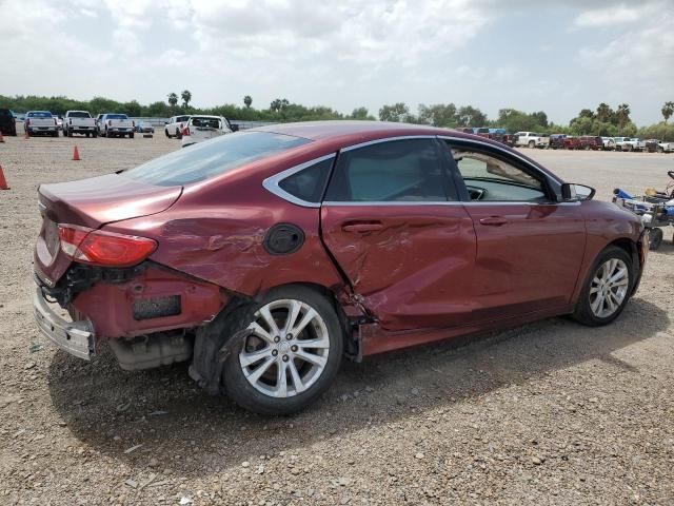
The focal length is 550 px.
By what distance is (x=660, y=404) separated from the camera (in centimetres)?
354

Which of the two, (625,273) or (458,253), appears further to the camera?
(625,273)

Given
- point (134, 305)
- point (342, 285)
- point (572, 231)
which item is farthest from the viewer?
point (572, 231)

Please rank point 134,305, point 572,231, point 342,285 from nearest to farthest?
1. point 134,305
2. point 342,285
3. point 572,231

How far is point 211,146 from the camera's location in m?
3.91

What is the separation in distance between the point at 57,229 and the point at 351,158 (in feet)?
5.66

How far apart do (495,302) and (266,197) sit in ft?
6.29

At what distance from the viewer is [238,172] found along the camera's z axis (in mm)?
3111

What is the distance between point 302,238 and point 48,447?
1.71 metres

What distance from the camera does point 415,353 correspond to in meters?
4.16

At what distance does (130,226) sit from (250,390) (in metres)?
1.10

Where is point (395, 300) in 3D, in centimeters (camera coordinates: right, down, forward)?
(37, 30, 350)

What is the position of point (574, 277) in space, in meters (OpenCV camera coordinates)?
(1.94, 0.20, 4.50)

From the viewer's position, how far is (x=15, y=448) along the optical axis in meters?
2.84

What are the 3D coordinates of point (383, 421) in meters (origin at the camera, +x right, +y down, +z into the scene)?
(0.27, 0.98, 3.23)

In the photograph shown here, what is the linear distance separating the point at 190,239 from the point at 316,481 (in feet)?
4.42

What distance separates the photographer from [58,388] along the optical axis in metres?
3.44

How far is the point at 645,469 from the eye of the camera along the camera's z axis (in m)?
2.87

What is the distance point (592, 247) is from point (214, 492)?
11.6 ft

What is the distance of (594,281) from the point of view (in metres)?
4.73

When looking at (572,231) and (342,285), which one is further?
(572,231)

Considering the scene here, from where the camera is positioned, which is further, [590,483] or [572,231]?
[572,231]

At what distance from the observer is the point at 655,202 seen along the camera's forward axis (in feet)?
27.2
